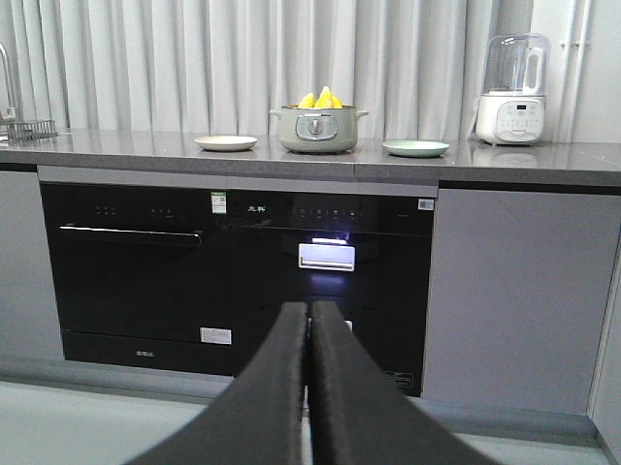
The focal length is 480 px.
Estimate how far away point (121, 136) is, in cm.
184.9
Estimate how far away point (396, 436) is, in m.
0.065
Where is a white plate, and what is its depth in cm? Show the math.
Pixel: (210, 142)
Edges: (197, 143), (254, 143)
Size in the image = 254 - 197 = 57 px
Real size ≈ 17.4 cm
Depth = focal length · real size / size in the image = 480 · 17.4 / 57 = 146.5 cm
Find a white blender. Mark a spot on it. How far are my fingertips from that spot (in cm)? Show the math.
Where the fingertips would meet: pixel (310, 338), depth ≈ 12.0 cm
White blender: pixel (511, 106), depth ≈ 158.5 cm
Forward = object depth - fingertip depth = 158.5 - 12.0 = 146.5 cm
Right of the fingertips ≈ 65.9 cm
Down from the fingertips ≈ -39.9 cm
Total distance = √(forward² + right² + down²) = √(146.5² + 65.9² + (-39.9)²) = 165.5 cm
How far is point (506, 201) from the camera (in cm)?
126.6
